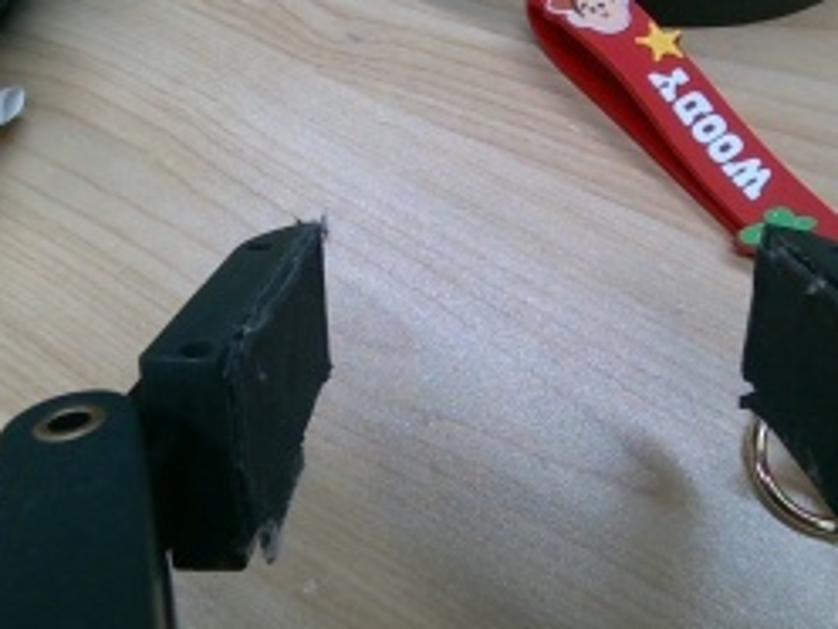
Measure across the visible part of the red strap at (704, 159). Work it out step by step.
Physical size ≈ 1.7 cm
Opposite edges: (680, 184), (742, 122)
Size in the image = sqrt((742 - 680)^2 + (184 - 122)^2) = 88 px
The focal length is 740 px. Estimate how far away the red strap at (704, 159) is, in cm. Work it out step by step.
Distance from the camera = focal length * physical size / size in the image = 740 * 1.7 / 88 = 14.3 cm
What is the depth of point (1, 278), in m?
0.132
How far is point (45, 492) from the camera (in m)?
0.056
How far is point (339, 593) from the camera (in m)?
0.105
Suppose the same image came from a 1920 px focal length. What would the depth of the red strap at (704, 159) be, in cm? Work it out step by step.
Distance from the camera = focal length * physical size / size in the image = 1920 * 1.7 / 88 = 37.1 cm
